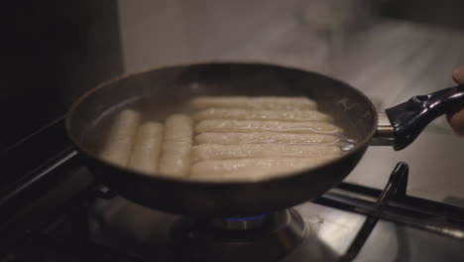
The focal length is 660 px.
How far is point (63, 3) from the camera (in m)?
0.632
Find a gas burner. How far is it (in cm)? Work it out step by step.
Location: (242, 222)
Endpoints: (213, 224), (273, 216)
Size in the image = sqrt((273 - 213)^2 + (224 - 216)^2) = 61 px
Physical size ≈ 5.2 cm
Depth = focal length * physical size / size in the image = 660 * 5.2 / 61 = 56.3 cm
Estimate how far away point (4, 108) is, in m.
0.592
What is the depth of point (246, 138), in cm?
61.5
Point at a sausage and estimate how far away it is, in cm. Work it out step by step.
Location: (261, 151)
Endpoints: (191, 153), (340, 151)
Size in the image = sqrt((340 - 191)^2 + (153 - 151)^2) = 149 px
Physical size ≈ 13.4 cm
Depth = focal length * physical size / size in the image = 660 * 13.4 / 149 = 59.4 cm
